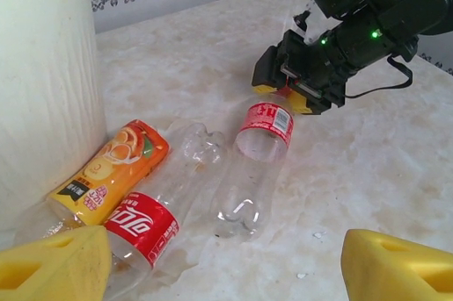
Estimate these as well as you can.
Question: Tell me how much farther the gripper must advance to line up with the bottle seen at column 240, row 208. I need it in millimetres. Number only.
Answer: 234

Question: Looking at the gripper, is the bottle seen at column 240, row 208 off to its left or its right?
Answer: right

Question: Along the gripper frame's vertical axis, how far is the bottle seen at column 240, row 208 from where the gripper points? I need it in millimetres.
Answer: 188 down

